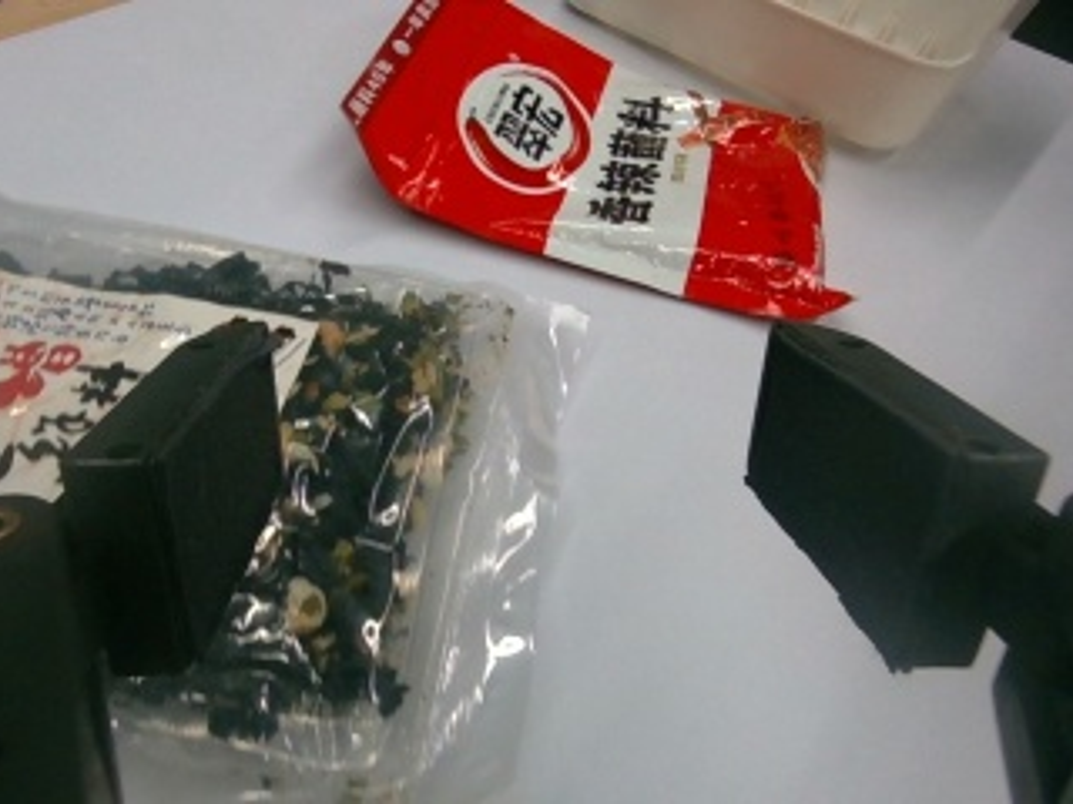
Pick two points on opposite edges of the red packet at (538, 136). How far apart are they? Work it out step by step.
Actual size ≈ 20.3 cm
Endpoints: (367, 69), (819, 246)
Size in pixels = √((819 − 367)² + (246 − 69)²) = 485 px
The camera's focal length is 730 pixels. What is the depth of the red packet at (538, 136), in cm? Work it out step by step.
Depth = focal length × actual size ÷ size in pixels = 730 × 20.3 ÷ 485 = 30.6 cm
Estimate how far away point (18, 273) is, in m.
0.242
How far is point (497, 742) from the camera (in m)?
0.188
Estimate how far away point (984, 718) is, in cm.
20.6
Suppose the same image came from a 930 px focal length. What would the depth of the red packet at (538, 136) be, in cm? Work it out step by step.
Depth = focal length × actual size ÷ size in pixels = 930 × 20.3 ÷ 485 = 38.9 cm
